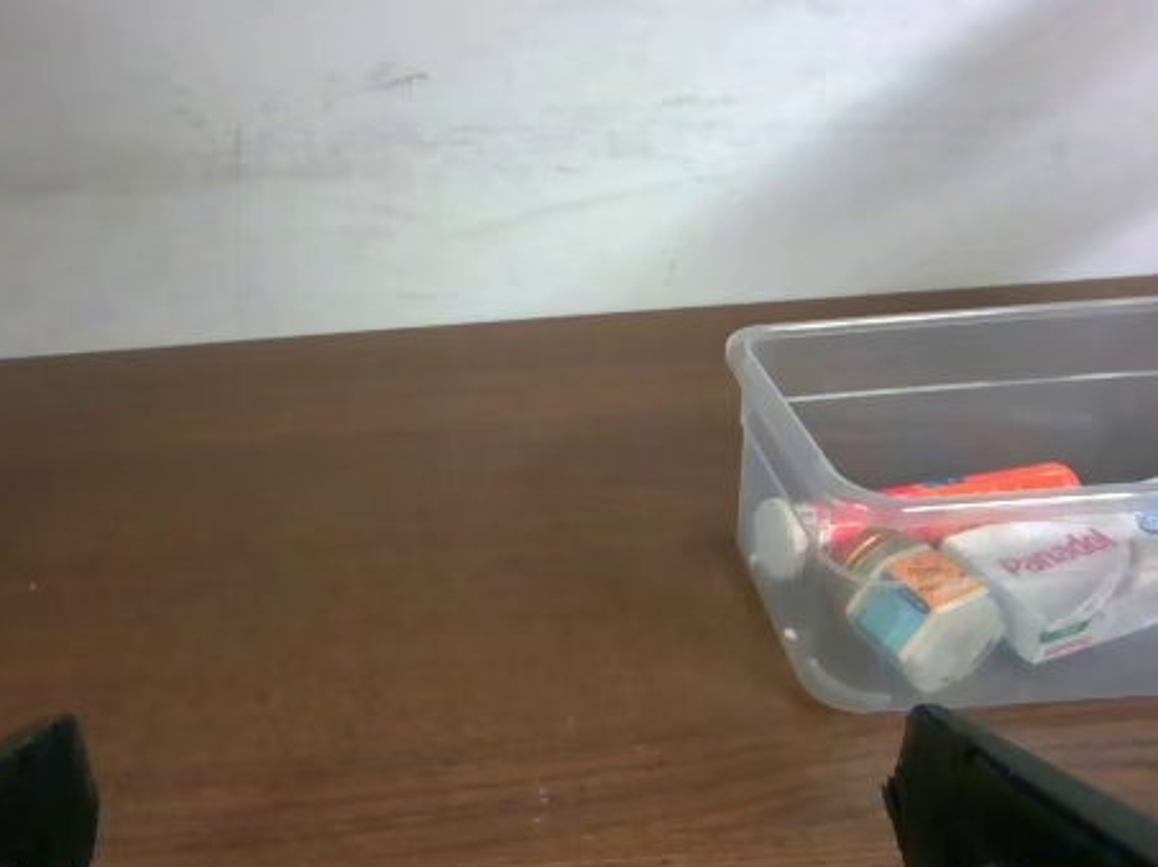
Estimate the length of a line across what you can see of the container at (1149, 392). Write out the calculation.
True size ~ 15.9 cm
Edge pixels: (1020, 306), (1046, 700)
Size in pixels = sqrt((1046 - 1020)**2 + (700 - 306)**2) = 395 px
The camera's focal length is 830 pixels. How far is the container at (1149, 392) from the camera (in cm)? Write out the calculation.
Distance from the camera = focal length * true size / size in pixels = 830 * 15.9 / 395 = 33.4 cm
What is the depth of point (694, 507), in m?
0.410
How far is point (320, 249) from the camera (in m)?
0.600
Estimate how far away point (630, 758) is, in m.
0.287
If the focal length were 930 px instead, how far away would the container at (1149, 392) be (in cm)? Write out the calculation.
Distance from the camera = focal length * true size / size in pixels = 930 * 15.9 / 395 = 37.4 cm
